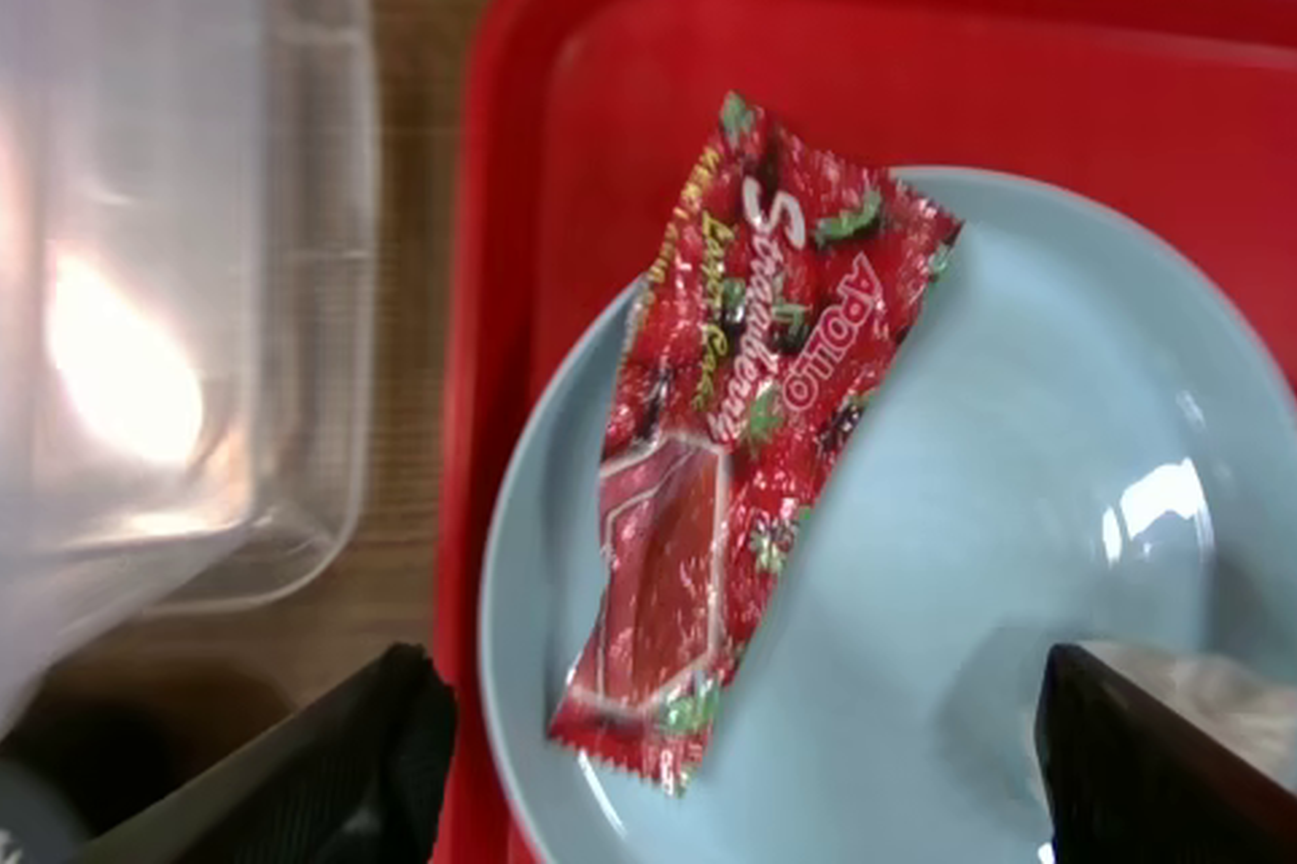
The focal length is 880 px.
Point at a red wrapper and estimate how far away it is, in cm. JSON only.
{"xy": [803, 257], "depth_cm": 17.3}
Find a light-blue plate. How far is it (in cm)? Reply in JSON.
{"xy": [1072, 499], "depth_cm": 20.3}
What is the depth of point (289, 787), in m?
0.065
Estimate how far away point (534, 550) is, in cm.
17.3
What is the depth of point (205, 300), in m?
0.174
